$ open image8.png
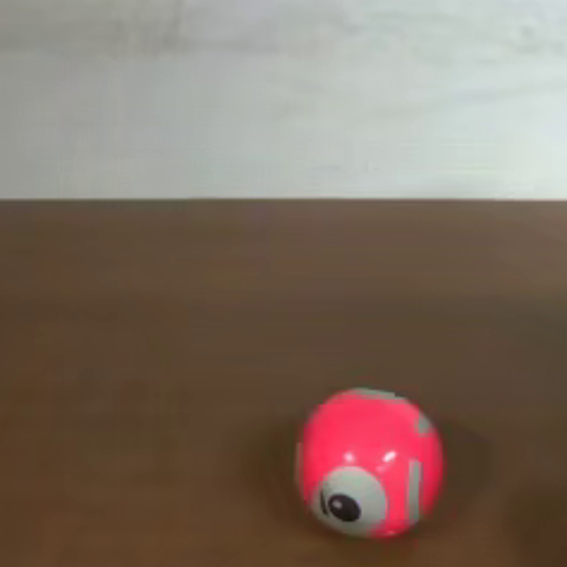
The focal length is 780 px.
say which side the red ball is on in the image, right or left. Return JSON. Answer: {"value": "right"}
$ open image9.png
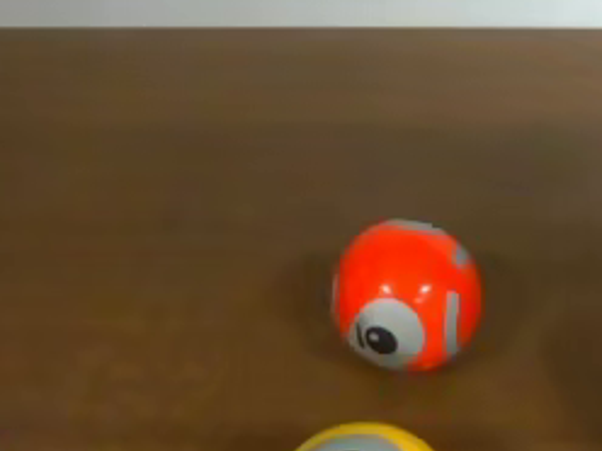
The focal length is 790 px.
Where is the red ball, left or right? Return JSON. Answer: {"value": "right"}
